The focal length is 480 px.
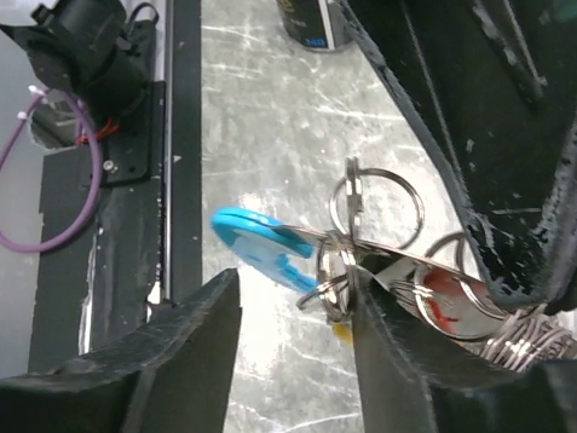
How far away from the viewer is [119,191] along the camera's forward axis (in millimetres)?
468

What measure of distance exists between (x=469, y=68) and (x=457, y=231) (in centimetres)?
31.9

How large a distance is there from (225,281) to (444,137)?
2.80 inches

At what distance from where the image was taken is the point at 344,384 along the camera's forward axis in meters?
0.364

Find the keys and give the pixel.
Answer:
(263, 243)

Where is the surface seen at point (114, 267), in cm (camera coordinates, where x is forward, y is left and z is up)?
(43.8, 15.8, -4.7)

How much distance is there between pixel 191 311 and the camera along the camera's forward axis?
108 mm

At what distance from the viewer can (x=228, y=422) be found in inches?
14.58

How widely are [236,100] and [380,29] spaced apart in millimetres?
404

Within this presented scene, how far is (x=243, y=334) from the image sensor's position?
395 mm

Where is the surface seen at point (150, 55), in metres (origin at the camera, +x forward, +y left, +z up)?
(0.533, 0.152, 0.178)

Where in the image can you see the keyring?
(380, 194)

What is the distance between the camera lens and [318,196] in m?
0.428

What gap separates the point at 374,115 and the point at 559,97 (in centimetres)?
38.7

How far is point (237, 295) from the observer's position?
0.459 ft

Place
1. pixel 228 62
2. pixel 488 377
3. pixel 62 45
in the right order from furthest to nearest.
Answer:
pixel 228 62, pixel 62 45, pixel 488 377

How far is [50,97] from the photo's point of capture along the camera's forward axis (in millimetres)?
526

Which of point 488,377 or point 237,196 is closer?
point 488,377

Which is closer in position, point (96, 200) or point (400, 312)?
point (400, 312)
